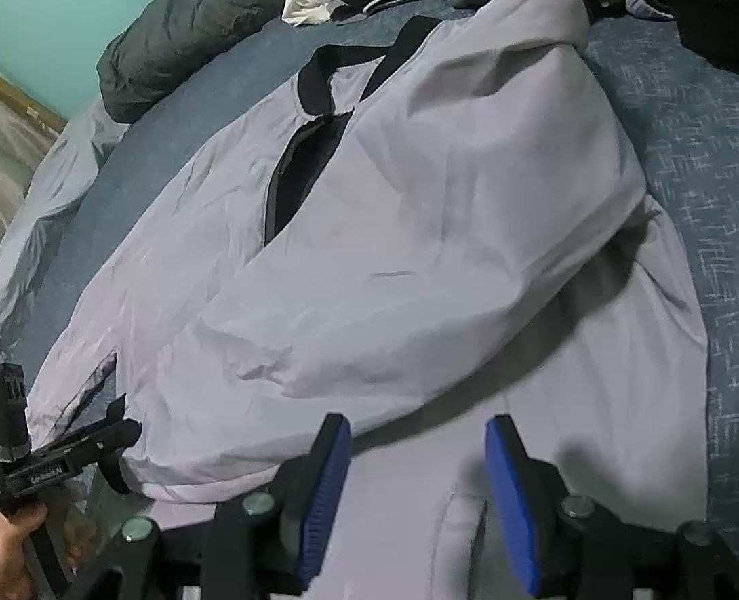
depth difference (the spot at <303, 260> farther than the spot at <432, 462>)	83mm.
distance from camera to the spot at <310, 386>	217mm.
direct distance the spot at <303, 260>–the spot at <626, 112>	231mm.
distance camera to the spot at <712, 443>	123mm.
